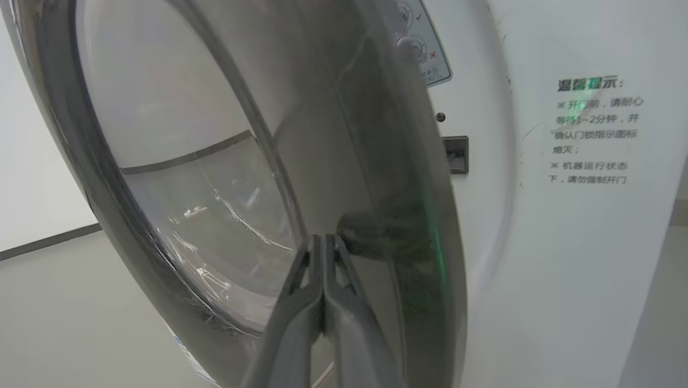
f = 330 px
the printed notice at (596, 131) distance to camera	6in
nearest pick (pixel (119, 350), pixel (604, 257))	Pixel (604, 257)
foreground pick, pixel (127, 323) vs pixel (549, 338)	Pixel (549, 338)
